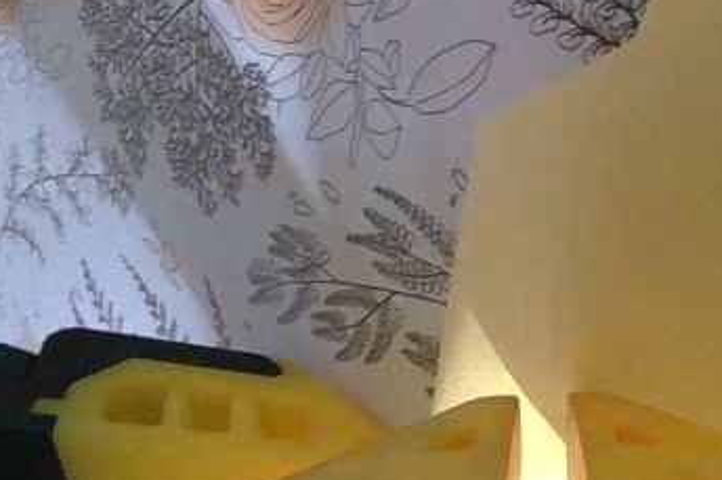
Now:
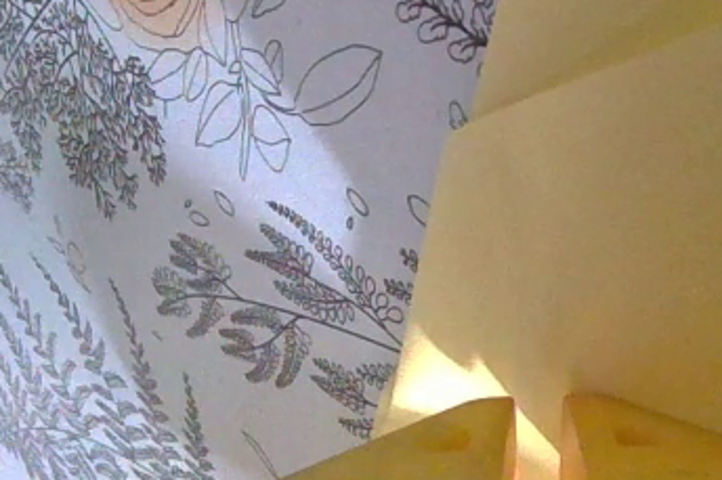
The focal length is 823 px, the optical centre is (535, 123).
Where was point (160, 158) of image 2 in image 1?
[269, 154]
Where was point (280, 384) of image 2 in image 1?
[369, 361]
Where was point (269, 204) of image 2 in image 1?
[374, 189]
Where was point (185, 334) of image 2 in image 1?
[276, 321]
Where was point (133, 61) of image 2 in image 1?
[251, 67]
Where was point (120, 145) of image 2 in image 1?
[229, 145]
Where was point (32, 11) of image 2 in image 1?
[154, 27]
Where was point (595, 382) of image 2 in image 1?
moved
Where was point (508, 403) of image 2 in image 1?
moved
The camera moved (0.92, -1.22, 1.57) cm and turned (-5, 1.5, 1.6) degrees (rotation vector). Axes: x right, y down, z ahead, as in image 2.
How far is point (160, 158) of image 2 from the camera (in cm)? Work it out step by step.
In image 1: (269, 154)
Lens distortion: small
With the camera's turn undone = (269, 154) rotated by (5, -1.5, -1.6) degrees = (245, 90)
Shift in x = 245 - 160 = 85 px
Pixels from centre = 245 - 535 = -290 px
Depth = (focal length * move right - pixels from centre * move ahead) / shift = (823 * 0.92 - (-290) * 1.57) / 85 = (757.16 - (-455.3)) / 85 = 1212.46 / 85 = 14.3 cm
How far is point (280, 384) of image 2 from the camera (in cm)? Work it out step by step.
In image 1: (369, 361)
Lens distortion: small
With the camera's turn undone = (369, 361) rotated by (5, -1.5, -1.6) degrees = (356, 291)
Shift in y = 291 - 384 = -93 px
Pixels from centre = 291 - 123 = 168 px
Depth = (focal length * move down - pixels from centre * move ahead) / shift = (823 * (-1.22) - 168 * 1.57) / (-93) = (-1004.06 - 263.76) / (-93) = -1267.82 / (-93) = 13.6 cm
